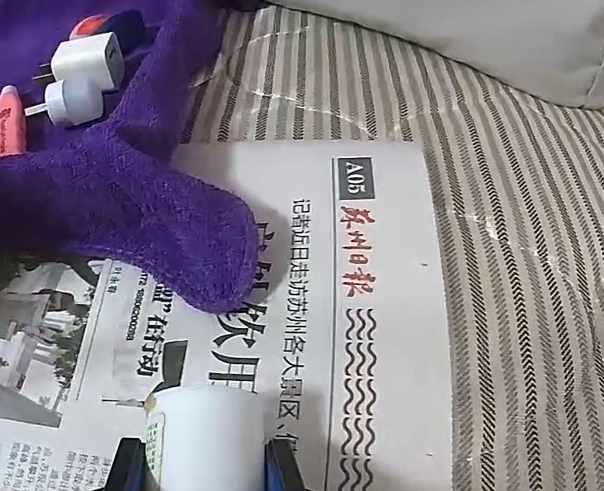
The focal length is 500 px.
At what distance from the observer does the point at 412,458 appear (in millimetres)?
121

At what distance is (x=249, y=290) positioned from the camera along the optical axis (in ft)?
0.48

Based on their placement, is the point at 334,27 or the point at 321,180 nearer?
the point at 321,180

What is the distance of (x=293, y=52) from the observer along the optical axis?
0.834ft

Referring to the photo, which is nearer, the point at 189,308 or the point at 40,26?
the point at 189,308

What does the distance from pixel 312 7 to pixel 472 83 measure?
0.335 feet

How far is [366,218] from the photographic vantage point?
0.17m

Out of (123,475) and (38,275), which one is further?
(38,275)

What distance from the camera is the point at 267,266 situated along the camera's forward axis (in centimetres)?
16.0

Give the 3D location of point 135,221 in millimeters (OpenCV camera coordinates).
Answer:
(-51, -8, 148)

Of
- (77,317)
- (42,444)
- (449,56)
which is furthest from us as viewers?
(449,56)

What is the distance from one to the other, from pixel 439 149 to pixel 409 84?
52 mm

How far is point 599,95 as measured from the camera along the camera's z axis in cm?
23.2

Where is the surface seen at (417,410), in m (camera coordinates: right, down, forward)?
(0.033, 0.044, 0.129)

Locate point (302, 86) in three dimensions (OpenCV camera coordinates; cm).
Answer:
(0.2, -7.8, 23.4)

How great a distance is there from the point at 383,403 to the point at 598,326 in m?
0.09

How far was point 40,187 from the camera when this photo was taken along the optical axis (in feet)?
0.49

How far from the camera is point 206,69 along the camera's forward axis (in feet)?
0.79

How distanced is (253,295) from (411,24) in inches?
7.12

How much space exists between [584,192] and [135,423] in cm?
20.4

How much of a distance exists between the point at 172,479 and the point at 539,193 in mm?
179

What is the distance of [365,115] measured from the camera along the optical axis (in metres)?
0.22

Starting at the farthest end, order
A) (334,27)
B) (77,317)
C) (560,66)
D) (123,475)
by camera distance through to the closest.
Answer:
1. (334,27)
2. (560,66)
3. (77,317)
4. (123,475)
